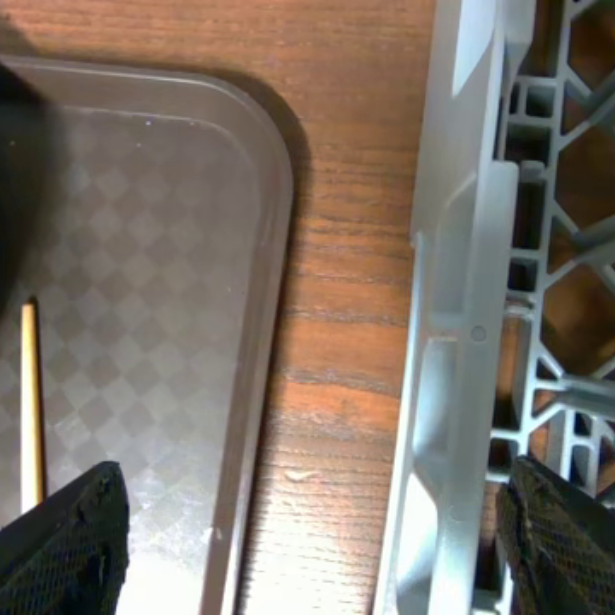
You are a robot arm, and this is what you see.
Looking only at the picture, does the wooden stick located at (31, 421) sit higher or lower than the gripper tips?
higher
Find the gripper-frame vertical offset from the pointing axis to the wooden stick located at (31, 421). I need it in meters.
down: 0.070
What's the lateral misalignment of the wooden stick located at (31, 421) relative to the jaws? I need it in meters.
left: 0.116
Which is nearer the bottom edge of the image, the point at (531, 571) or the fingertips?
the point at (531, 571)
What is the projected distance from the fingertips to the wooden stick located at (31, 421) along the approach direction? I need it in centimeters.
11.8
